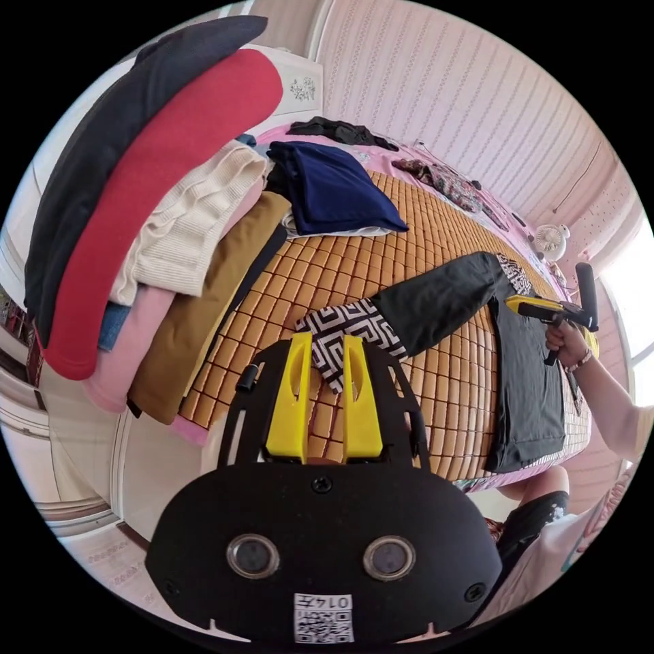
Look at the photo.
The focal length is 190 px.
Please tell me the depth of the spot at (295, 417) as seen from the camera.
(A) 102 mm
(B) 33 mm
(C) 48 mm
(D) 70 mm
(D) 70 mm
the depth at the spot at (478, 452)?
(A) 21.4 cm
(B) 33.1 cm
(A) 21.4 cm
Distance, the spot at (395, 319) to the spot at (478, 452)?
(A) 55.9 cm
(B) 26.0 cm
(B) 26.0 cm
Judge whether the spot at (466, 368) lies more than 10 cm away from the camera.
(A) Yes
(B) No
(A) Yes
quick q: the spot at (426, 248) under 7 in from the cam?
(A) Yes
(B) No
(B) No
